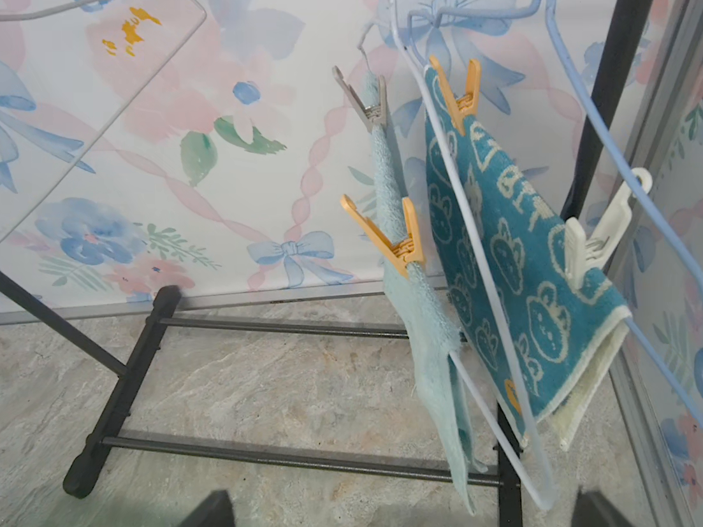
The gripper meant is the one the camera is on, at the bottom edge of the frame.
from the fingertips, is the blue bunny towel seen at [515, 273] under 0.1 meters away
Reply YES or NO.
NO
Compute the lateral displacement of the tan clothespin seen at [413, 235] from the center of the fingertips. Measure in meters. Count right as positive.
-0.002
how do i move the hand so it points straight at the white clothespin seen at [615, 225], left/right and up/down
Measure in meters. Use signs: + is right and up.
[+0.104, +0.007]
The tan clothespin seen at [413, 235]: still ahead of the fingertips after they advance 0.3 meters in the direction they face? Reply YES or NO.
NO
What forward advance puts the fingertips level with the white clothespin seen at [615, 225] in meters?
0.149
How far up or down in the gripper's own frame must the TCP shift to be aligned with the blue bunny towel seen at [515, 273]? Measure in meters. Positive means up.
-0.059
